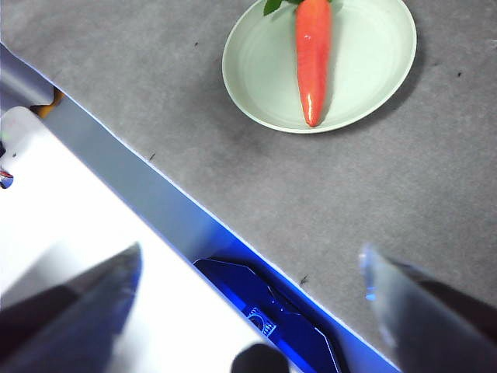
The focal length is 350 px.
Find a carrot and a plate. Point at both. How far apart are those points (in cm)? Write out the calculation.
Carrot: at (313, 21), depth ≈ 35.6 cm
Plate: at (373, 43), depth ≈ 36.9 cm
Gap across the image ≈ 6.8 cm
Depth gap = 36.9 − 35.6 = 1.3 cm
Straight-line distance = √(gap across the image² + depth gap²) = √(6.8² + 1.3²) = 6.9 cm
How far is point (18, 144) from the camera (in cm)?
45.3
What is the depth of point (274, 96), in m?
0.38
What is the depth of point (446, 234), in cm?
29.4
